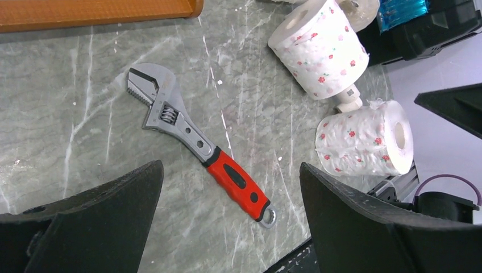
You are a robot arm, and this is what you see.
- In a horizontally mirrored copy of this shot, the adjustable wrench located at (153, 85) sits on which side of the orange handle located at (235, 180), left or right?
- right
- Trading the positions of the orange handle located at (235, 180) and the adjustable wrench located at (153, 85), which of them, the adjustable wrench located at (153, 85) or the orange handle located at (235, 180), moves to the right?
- the adjustable wrench
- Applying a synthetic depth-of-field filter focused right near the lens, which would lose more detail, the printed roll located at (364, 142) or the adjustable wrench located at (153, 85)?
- the printed roll
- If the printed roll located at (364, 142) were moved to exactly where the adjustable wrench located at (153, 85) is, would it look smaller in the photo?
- no
